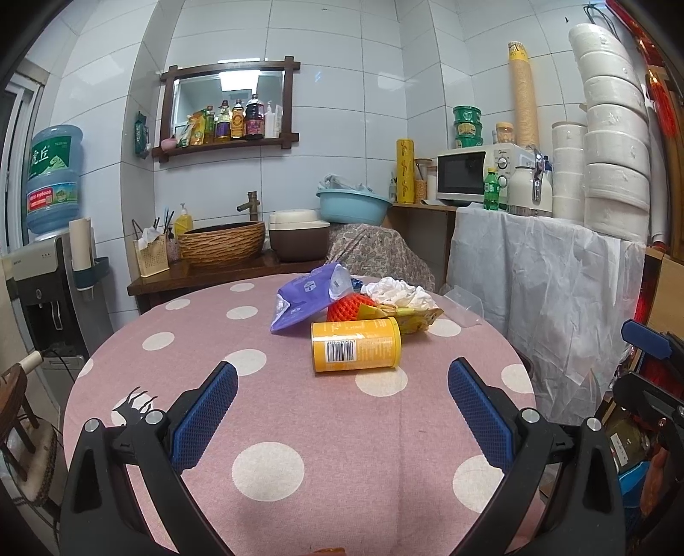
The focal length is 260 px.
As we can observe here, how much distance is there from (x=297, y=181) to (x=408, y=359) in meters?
1.197

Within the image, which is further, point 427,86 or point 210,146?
point 427,86

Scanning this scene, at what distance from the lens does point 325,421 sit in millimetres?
258

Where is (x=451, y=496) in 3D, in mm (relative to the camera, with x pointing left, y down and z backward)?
(-92, 179, -156)

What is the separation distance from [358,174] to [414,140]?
0.425 m

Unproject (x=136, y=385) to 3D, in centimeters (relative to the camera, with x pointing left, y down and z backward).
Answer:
(30.0, 14.4, -27.2)

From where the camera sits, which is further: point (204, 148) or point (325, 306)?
point (204, 148)

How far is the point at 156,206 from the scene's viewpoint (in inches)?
41.88

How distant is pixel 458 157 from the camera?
98.7 centimetres

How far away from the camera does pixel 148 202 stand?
3.179 ft

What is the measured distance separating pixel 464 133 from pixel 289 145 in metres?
0.869

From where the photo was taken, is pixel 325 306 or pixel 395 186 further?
pixel 395 186

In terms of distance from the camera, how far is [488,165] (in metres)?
0.824

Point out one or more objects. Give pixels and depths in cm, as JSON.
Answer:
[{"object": "yellow wrapper", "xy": [417, 319], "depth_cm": 38.7}, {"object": "purple bag", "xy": [299, 300], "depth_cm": 44.6}, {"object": "round worktop", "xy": [299, 428], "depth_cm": 24.7}, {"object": "yellow can", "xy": [356, 345], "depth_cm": 31.6}]

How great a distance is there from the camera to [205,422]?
7.6 centimetres

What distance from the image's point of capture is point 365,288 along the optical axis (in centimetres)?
47.4

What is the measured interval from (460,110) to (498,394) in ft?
4.371

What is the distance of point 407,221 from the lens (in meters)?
1.579
